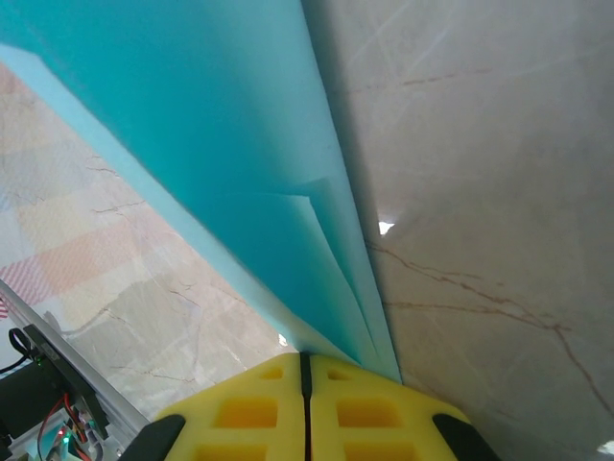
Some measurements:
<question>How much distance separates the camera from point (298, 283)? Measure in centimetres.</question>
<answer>About 7.5 cm</answer>
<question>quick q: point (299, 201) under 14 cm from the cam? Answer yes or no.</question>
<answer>Yes</answer>
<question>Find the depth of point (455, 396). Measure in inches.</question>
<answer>About 2.7 in</answer>
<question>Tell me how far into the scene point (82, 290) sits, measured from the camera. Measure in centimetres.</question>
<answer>About 22.5 cm</answer>
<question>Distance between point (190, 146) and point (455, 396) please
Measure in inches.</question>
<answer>About 2.6 in</answer>
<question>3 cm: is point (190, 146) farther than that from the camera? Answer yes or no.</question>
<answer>Yes</answer>
